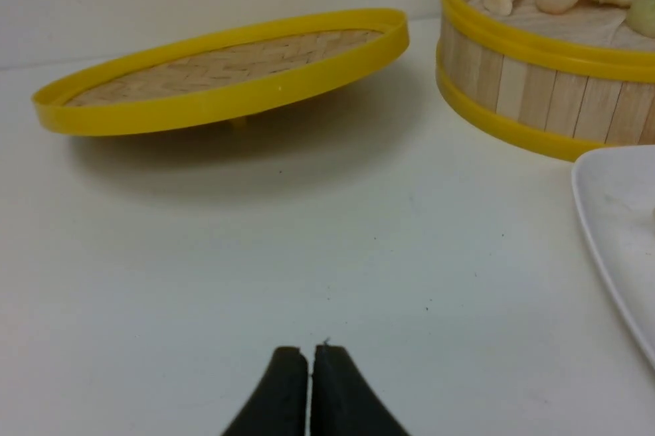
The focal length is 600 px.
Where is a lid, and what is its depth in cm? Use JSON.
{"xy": [222, 69], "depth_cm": 47.7}
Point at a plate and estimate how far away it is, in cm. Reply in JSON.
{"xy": [633, 281], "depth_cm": 28.8}
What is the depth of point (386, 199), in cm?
36.1
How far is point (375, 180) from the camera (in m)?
0.377
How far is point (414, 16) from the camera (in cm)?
55.3
